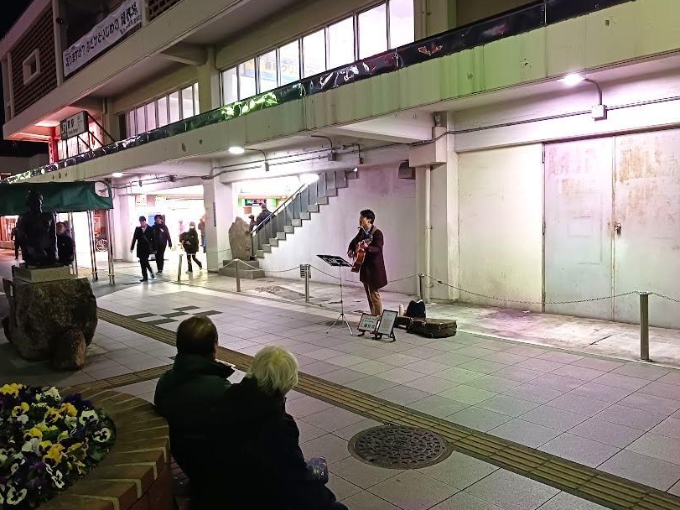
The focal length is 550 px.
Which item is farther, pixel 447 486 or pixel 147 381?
pixel 147 381

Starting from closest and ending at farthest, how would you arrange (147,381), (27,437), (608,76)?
1. (27,437)
2. (147,381)
3. (608,76)

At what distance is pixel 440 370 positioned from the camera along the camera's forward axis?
6.59 metres

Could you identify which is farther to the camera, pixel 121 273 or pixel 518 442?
pixel 121 273

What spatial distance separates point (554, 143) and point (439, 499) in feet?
24.1

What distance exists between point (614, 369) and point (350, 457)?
146 inches

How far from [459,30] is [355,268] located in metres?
3.81

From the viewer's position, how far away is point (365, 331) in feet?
28.4

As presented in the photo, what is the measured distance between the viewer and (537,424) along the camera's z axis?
4913mm

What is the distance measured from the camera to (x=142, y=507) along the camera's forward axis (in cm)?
244

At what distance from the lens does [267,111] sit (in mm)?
11329

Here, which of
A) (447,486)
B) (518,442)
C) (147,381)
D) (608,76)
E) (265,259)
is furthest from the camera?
(265,259)

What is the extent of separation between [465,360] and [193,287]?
30.5ft

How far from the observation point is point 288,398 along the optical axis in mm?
5671

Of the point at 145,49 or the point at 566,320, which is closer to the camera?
the point at 566,320

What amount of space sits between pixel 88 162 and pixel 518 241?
53.6ft

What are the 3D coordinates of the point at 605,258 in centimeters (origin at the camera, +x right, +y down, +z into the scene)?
(425, 6, 890)

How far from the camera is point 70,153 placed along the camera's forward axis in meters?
27.6

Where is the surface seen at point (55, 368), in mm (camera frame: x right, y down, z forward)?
(-3677, 1470, 7130)

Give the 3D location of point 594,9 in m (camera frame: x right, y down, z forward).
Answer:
(2.90, -2.80, 6.32)

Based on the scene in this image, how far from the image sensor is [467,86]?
7600 millimetres

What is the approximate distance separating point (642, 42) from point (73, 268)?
57.5 feet

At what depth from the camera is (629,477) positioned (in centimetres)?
390
